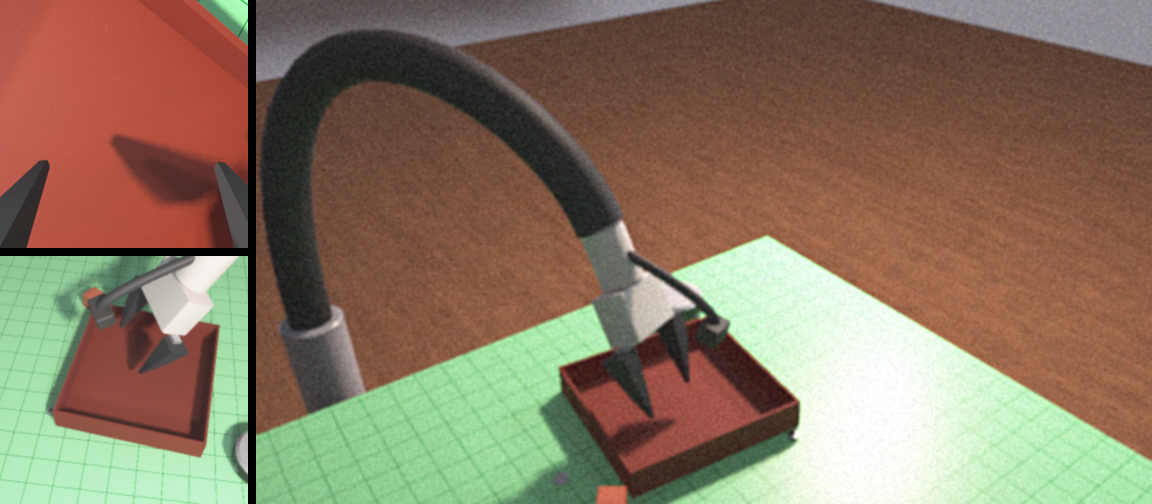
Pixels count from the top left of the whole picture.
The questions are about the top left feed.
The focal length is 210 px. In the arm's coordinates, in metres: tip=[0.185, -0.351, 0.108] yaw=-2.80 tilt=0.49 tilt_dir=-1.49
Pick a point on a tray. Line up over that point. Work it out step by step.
Tray: at (126, 119)
Going straight down, the gripper lands at: (125, 138)
Error right in the picture ≈ 0.000 m
Error up in the picture ≈ 0.015 m
Picture right, in the arm's axes = (cos(yaw), sin(yaw)) = (cos(-2.80), sin(-2.80)) = (-0.942, -0.335)
Picture up, in the arm's axes = (-sin(yaw), cos(yaw)) = (0.335, -0.942)
Move = error right * picture right + error up * picture up = 0.000 * (-0.942, -0.335) + 0.015 * (0.335, -0.942) = (0.005, -0.014) m
Target = tip + move = (0.185, -0.351) + (0.005, -0.014) = (0.190, -0.365) m
Distance to move = sqrt(0.005^2 + (-0.014)^2) = 0.015 m
Already lined up (within 0.02 m)? 0.015 < 0.02, so yes
